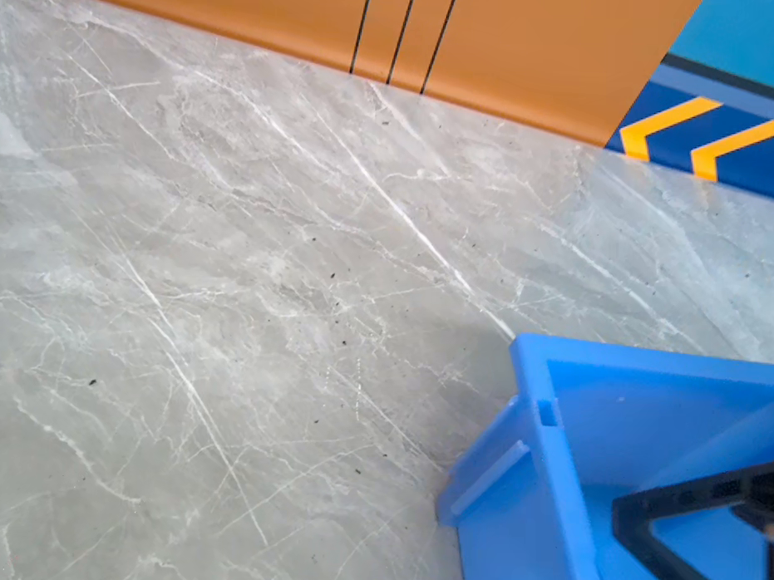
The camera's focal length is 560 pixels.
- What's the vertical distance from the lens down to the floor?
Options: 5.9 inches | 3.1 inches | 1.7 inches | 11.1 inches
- 11.1 inches
